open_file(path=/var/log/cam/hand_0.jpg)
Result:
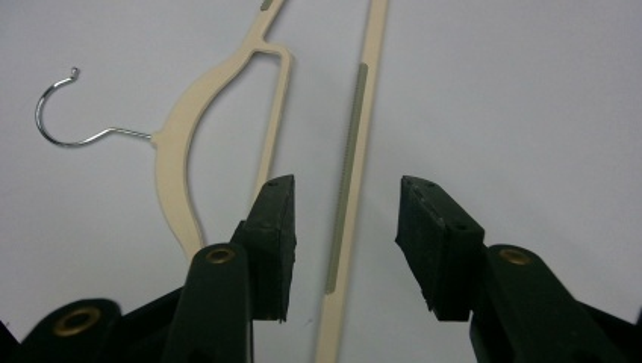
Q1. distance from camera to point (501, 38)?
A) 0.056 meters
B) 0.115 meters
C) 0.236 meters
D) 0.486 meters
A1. C

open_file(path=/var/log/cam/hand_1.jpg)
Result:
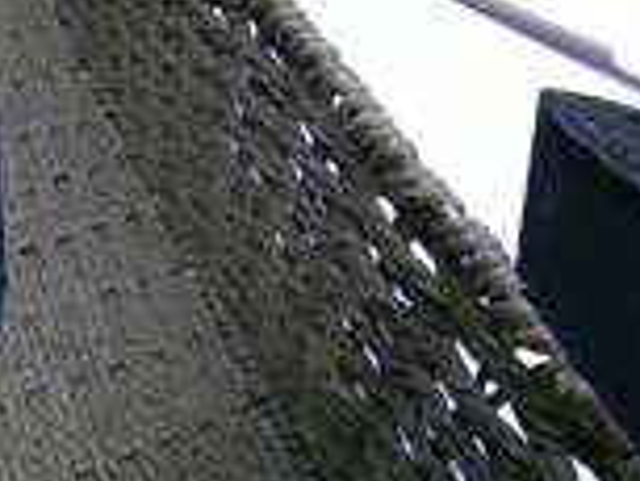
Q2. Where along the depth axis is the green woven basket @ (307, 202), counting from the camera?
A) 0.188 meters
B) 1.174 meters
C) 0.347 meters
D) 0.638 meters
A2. A

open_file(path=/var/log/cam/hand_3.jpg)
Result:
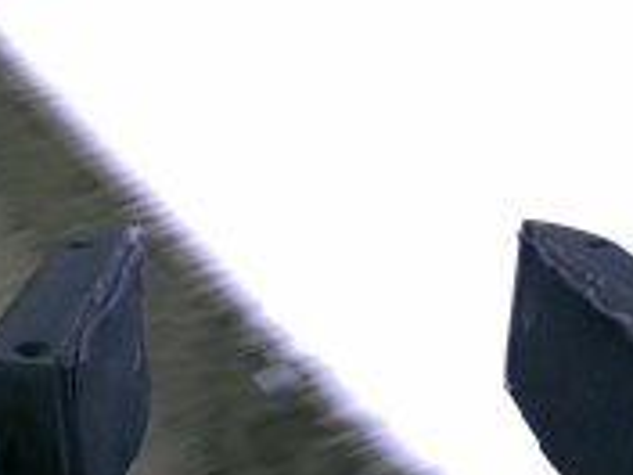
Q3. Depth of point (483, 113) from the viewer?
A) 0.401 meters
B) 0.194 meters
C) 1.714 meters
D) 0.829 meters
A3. A

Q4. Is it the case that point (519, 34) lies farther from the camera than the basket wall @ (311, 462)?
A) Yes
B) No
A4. A

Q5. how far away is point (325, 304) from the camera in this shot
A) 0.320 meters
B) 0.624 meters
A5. A

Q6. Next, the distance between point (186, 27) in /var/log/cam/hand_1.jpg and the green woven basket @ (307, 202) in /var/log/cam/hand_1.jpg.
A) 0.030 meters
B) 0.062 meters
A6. B

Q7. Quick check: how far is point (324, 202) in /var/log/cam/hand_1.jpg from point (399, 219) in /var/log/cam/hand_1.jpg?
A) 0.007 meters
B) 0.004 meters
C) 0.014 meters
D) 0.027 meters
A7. D

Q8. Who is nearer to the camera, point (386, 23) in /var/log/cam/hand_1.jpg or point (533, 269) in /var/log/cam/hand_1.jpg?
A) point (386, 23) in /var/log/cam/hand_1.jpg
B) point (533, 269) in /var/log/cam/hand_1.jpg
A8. B

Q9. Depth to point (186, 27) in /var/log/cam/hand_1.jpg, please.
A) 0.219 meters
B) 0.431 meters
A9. A

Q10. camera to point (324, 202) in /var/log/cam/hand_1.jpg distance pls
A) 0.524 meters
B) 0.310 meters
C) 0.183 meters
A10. C

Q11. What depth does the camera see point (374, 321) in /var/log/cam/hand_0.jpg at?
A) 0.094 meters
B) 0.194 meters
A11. B

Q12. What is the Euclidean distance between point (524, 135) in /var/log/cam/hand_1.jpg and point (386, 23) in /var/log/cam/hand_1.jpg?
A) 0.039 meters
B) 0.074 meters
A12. B

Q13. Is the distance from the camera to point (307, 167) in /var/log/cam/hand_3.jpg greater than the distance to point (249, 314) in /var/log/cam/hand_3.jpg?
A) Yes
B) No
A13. A

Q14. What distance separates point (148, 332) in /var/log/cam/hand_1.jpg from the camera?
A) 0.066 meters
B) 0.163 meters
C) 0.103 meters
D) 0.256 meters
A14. D

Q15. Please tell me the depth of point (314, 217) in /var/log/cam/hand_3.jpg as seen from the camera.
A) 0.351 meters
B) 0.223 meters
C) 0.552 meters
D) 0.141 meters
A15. A

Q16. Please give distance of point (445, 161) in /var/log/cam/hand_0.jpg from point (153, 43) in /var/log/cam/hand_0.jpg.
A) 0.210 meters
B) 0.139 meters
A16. A

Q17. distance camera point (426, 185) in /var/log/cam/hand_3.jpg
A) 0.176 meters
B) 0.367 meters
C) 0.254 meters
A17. B

